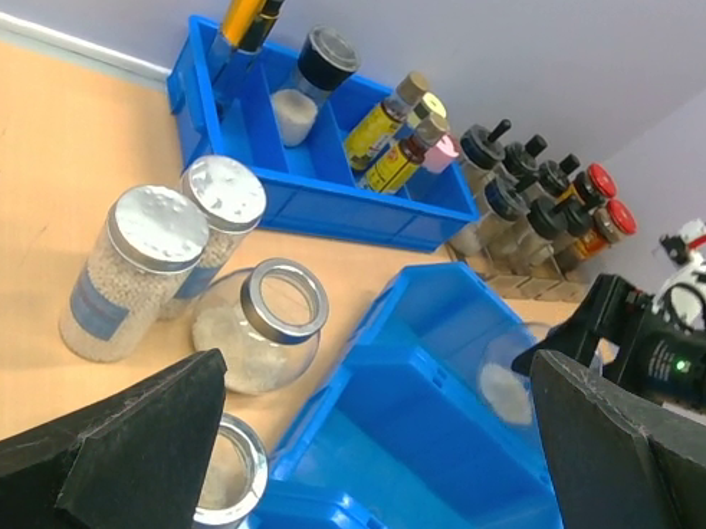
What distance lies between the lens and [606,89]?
832 mm

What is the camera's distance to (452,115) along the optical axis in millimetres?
817

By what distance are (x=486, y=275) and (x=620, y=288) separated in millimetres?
365

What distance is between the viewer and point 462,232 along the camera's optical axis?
758 mm

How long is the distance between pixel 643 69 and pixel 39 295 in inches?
32.39

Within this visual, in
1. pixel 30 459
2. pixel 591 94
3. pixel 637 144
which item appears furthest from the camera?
pixel 637 144

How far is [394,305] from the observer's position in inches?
24.78

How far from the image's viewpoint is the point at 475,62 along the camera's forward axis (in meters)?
0.741

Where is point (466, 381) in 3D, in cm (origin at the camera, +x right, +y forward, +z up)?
(13.3, 64.4, -13.7)

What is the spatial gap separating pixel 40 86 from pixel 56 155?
0.260 feet

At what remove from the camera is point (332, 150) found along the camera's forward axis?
2.208 feet

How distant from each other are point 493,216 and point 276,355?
15.93 inches

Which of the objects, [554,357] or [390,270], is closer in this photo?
[554,357]

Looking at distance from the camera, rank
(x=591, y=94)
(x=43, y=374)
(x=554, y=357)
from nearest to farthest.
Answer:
(x=554, y=357)
(x=43, y=374)
(x=591, y=94)

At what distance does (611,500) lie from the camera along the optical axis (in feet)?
0.297

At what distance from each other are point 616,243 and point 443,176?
1.109ft

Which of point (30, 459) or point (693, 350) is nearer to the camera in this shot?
point (30, 459)

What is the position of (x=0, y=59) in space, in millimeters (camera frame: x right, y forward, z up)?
(-313, 538, 182)

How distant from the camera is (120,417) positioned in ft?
0.330

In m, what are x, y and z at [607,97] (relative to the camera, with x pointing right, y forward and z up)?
(0.390, 0.845, 0.257)

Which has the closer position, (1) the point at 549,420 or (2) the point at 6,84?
(1) the point at 549,420

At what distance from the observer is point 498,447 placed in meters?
0.474

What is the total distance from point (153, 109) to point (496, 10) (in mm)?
411
